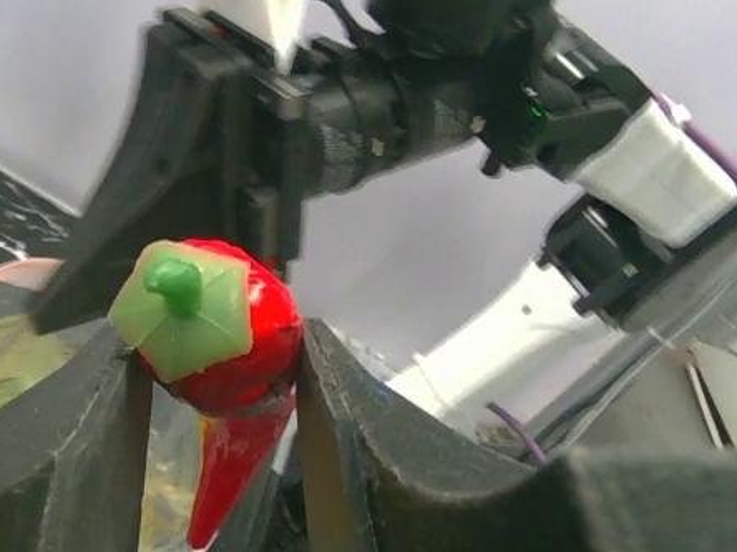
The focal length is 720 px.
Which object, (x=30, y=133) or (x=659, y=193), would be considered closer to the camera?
(x=659, y=193)

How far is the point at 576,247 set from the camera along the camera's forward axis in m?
0.539

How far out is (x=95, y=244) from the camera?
0.247 meters

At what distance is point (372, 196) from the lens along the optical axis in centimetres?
81.7

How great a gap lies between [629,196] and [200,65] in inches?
11.56

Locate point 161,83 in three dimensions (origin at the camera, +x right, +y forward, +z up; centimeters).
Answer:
(-7.2, 24.0, 6.7)

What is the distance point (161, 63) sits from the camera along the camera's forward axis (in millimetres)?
239

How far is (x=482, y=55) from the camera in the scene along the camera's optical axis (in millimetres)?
301

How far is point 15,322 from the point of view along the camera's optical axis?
252 millimetres

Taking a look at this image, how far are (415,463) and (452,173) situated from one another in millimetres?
732

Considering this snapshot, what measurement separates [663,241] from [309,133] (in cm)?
32.9

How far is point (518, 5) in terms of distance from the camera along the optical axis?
0.935ft

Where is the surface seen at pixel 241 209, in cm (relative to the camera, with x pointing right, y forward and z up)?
(-4.6, 25.7, 2.4)

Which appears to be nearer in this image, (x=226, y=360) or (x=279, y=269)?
(x=226, y=360)

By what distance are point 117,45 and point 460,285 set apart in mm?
478

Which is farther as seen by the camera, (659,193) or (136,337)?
(659,193)

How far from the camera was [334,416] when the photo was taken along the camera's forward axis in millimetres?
96

